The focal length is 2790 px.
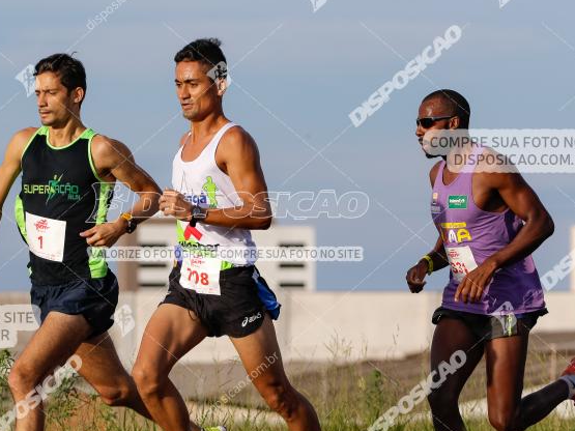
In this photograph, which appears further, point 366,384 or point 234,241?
point 366,384

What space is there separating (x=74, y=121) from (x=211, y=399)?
370 cm

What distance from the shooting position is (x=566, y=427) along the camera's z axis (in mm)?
20596

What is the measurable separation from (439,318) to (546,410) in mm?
983

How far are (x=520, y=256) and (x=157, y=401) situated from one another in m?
2.15

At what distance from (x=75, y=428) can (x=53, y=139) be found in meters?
2.73

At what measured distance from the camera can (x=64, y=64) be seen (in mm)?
15816

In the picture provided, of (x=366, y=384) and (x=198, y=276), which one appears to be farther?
(x=366, y=384)

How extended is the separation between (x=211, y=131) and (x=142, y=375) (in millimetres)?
1389

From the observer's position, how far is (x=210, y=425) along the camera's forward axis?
1826 centimetres

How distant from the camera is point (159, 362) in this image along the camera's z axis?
15.1 m

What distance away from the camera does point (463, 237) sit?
15447 millimetres

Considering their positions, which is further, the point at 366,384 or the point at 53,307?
the point at 366,384

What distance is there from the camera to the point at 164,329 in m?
15.1

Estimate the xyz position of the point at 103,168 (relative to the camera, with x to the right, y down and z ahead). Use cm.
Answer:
(-104, -27, 1567)

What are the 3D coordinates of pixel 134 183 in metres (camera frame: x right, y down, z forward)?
(-0.86, -0.18, 15.70)

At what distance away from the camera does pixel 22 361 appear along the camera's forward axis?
1522 centimetres

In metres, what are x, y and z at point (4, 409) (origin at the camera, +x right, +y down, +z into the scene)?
(-1.85, 1.27, 18.15)

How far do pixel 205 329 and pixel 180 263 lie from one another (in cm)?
40

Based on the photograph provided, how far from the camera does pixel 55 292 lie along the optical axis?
51.4 feet

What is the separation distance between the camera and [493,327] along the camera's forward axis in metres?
15.4
